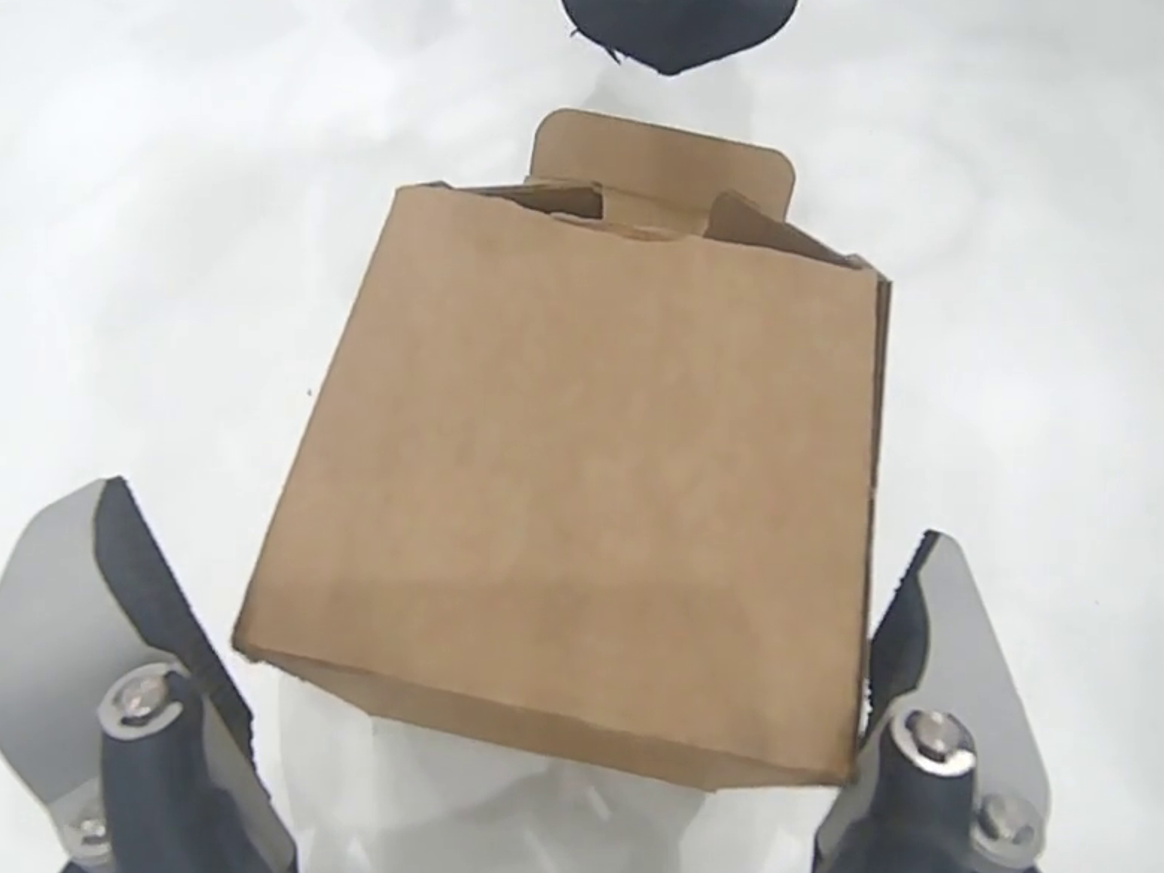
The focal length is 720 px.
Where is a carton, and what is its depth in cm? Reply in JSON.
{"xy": [579, 480], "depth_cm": 10.2}
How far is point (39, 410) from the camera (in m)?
0.20
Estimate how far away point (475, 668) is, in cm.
9.2
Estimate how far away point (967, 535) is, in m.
0.18
